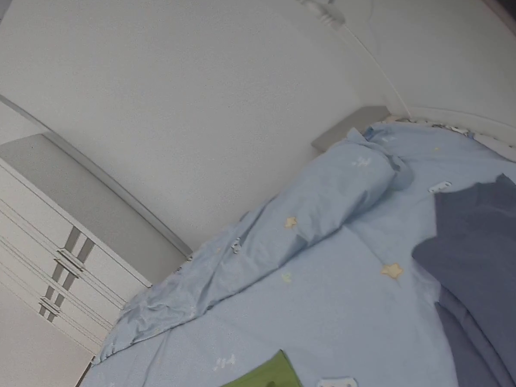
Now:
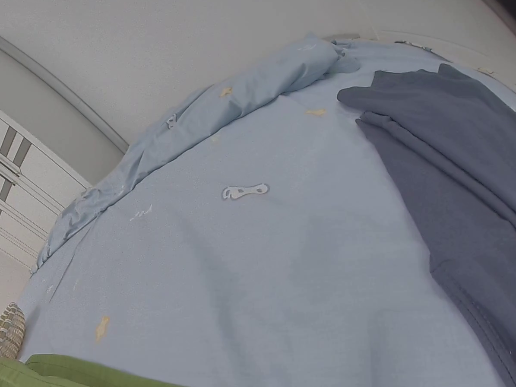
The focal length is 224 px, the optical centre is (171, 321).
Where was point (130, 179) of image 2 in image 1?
[200, 303]
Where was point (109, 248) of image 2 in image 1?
out of view
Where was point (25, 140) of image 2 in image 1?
[88, 240]
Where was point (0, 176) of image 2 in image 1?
[64, 269]
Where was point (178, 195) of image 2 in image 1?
[263, 354]
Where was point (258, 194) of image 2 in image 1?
out of view
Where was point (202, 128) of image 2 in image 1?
[270, 260]
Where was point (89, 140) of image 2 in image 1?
[145, 239]
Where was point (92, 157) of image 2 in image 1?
[149, 255]
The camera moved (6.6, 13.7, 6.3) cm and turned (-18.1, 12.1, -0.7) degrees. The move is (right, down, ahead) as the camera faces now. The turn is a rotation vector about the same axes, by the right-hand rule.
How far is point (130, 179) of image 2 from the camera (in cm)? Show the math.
Match in image 1: (200, 303)
Lens distortion: too large to triangulate
Depth by eye ≈ 55.7 cm
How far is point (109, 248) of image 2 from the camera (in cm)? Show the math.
Match in image 1: out of view, so can't triangulate
Depth by eye ≈ 40.9 cm
